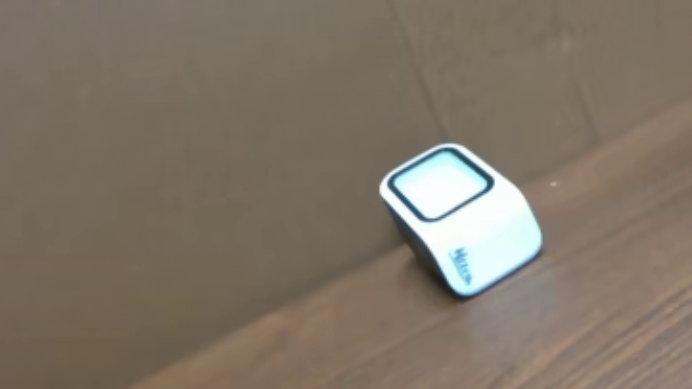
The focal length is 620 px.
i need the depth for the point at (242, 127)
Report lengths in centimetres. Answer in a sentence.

Measured from the camera, the point at (242, 127) is 60.7 centimetres away.

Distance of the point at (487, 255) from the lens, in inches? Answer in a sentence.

The distance between the lens and the point at (487, 255) is 19.3 inches.

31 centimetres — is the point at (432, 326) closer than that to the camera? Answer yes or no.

No

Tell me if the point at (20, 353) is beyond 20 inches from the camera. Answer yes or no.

Yes

